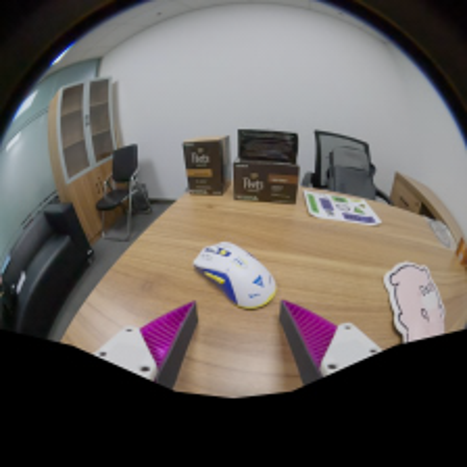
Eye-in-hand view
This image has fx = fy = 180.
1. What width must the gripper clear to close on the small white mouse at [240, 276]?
5.6 centimetres.
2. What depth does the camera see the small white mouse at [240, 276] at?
21.5 centimetres.
